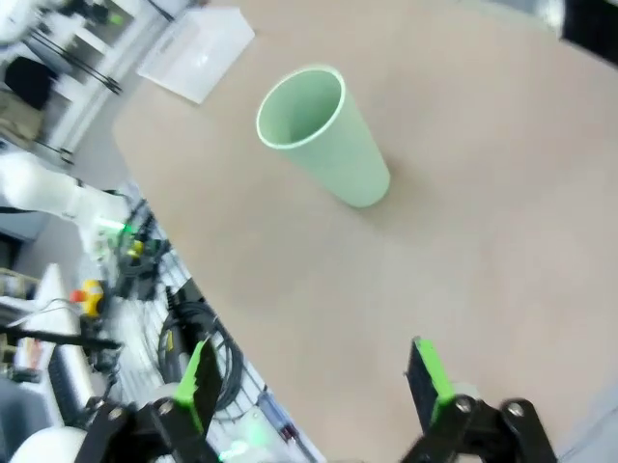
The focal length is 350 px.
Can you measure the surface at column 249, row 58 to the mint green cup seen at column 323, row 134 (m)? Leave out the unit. 0.468
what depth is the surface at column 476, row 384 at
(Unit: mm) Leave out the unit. 290
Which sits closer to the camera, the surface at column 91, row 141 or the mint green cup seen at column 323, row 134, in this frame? mint green cup seen at column 323, row 134
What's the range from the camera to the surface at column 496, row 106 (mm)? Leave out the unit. 356
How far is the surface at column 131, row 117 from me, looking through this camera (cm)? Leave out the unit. 80.9
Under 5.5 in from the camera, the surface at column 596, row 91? nope
